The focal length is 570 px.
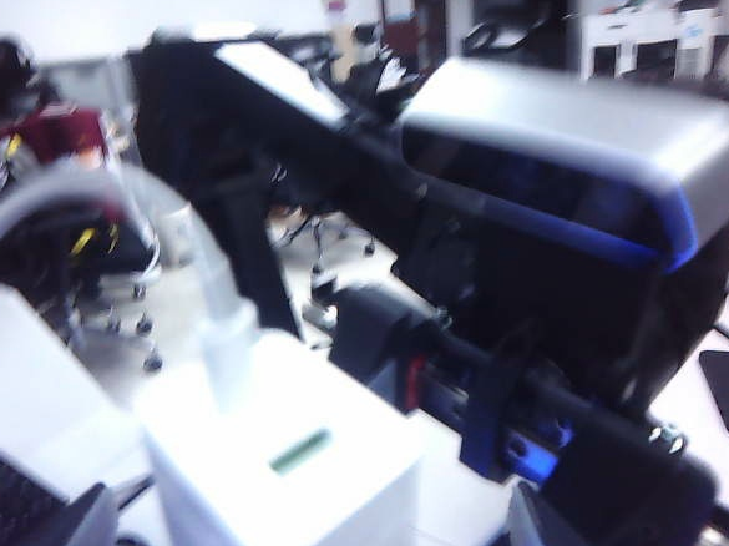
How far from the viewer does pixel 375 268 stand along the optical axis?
2.94 m

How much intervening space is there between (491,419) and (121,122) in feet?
10.62

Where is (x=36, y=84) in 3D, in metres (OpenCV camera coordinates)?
(-1.300, -0.749, 2.254)

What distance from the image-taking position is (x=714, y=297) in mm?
195

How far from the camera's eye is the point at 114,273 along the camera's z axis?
211.1cm

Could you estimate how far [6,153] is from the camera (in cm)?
194.8

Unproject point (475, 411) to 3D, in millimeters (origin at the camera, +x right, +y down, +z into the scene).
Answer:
(33, 41, 168)

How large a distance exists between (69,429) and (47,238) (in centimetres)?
134.7

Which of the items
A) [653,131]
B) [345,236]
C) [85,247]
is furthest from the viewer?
[345,236]

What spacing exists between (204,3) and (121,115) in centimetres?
113.6

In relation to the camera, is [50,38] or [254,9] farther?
[254,9]

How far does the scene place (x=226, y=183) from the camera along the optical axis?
1.317ft

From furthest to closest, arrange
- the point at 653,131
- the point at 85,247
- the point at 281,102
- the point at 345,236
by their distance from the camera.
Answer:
the point at 345,236 → the point at 85,247 → the point at 281,102 → the point at 653,131

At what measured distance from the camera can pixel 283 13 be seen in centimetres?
419.8

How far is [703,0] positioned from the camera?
340.1cm

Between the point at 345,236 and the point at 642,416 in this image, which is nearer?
the point at 642,416

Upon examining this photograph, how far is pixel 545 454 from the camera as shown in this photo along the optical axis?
0.499ft

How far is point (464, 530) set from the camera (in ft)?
1.71

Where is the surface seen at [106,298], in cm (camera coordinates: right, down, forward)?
(-124.2, 12.3, 274.7)

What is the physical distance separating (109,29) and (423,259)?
139.03 inches

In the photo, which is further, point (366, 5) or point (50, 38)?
point (366, 5)

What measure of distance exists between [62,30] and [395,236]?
3.39m

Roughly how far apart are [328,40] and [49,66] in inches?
56.44
